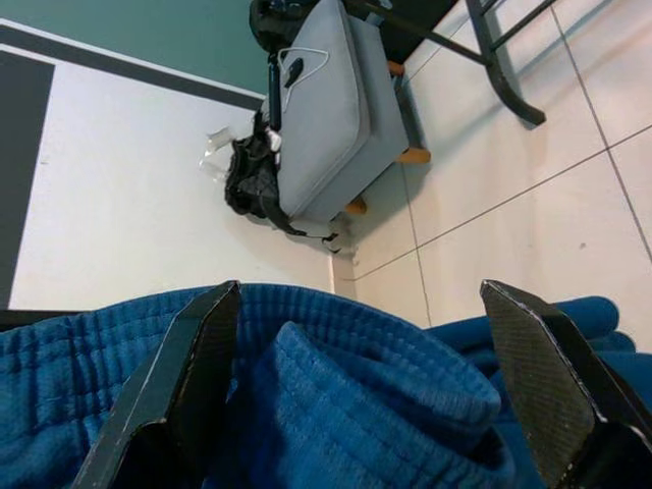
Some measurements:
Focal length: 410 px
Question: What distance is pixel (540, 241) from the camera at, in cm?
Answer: I'd estimate 85.8 centimetres.

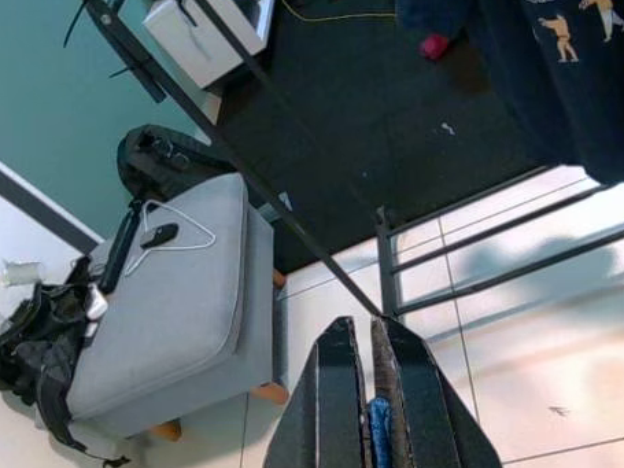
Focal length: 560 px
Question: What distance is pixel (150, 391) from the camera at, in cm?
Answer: I'd estimate 103.6 centimetres.

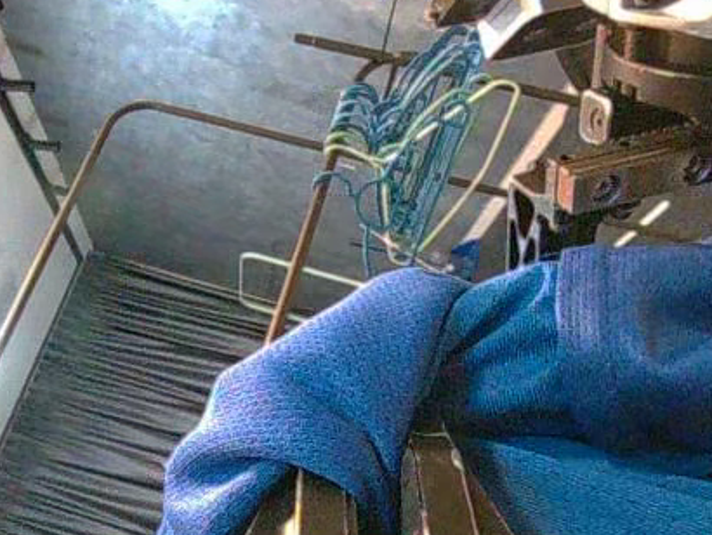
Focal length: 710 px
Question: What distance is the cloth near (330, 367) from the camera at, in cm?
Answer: I'd estimate 9.1 centimetres.

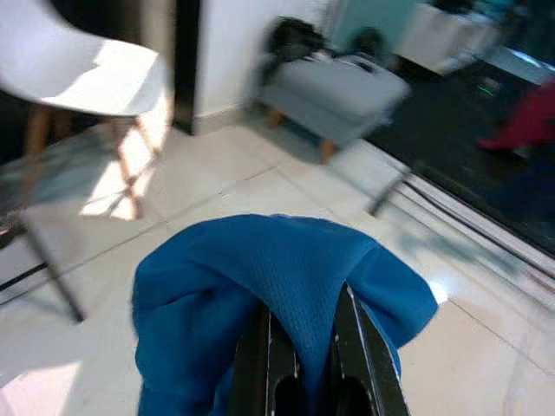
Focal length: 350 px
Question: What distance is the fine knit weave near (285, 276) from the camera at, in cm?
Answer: I'd estimate 7.9 centimetres.

